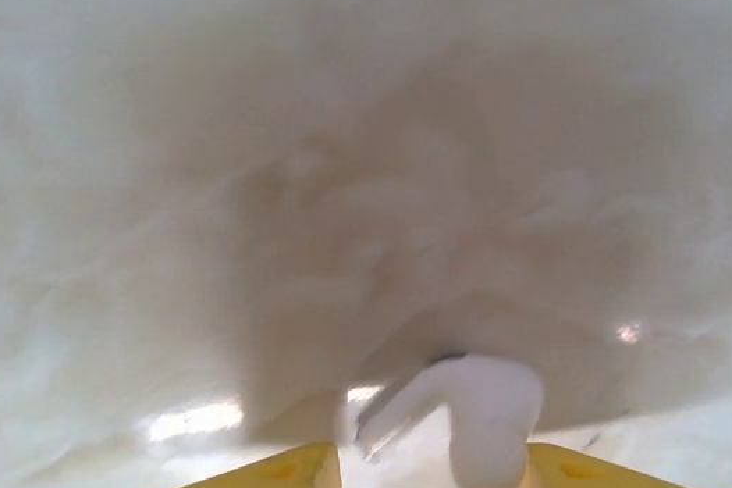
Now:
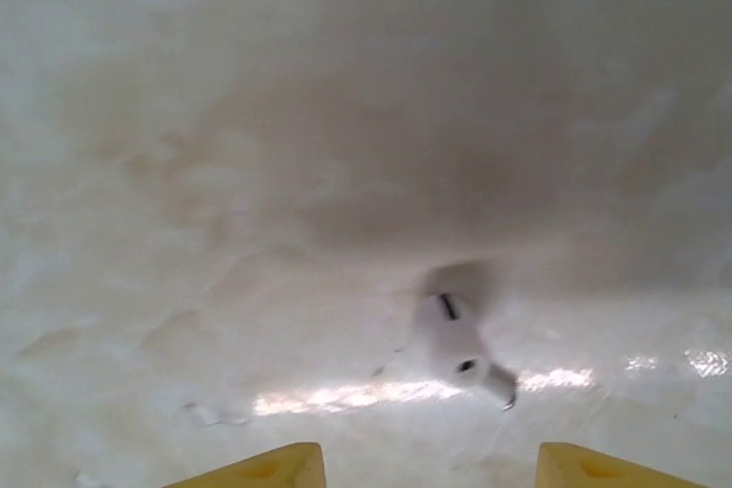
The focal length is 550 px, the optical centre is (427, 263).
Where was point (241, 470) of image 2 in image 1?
on the gripper
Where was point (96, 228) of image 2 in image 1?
[176, 284]
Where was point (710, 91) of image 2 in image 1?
out of view
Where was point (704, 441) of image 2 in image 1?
out of view
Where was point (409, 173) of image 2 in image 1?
[672, 184]
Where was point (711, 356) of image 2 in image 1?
out of view
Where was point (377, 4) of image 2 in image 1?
out of view
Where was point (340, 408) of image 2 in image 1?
out of view
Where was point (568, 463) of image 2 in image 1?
on the gripper
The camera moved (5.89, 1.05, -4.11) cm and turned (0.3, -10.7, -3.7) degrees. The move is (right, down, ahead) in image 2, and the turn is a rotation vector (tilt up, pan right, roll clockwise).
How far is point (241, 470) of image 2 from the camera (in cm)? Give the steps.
In image 1: it moves with the camera, so can't triangulate
Depth ≈ 7.9 cm
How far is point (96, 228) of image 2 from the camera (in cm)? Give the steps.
In image 1: (176, 284)
Lens distortion: small
With the camera's turn undone = (176, 284) rotated by (-0.3, 10.7, 3.7) degrees = (291, 273)
Shift in x = 291 - 96 = 195 px
Pixels from centre = 291 - 427 = -136 px
Depth = (focal length · move right - pixels from centre · move ahead) / shift = (550 · 5.89 - (-136) · (-4.11)) / 195 = (3239.5 - 558.96) / 195 = 2680.54 / 195 = 13.7 cm
